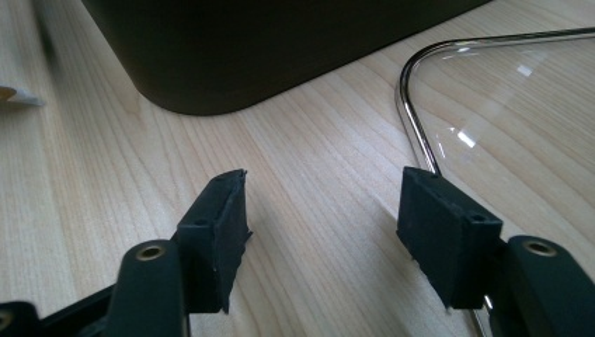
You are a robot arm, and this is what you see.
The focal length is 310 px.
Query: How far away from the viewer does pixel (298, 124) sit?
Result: From the lens, pixel (298, 124) is about 132mm away.
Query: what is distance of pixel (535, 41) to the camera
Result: The camera is separated from pixel (535, 41) by 157mm.
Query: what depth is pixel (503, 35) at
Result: The estimated depth of pixel (503, 35) from the camera is 162mm.
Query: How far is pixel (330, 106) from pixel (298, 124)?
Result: The vector from pixel (330, 106) to pixel (298, 124) has a length of 18mm.
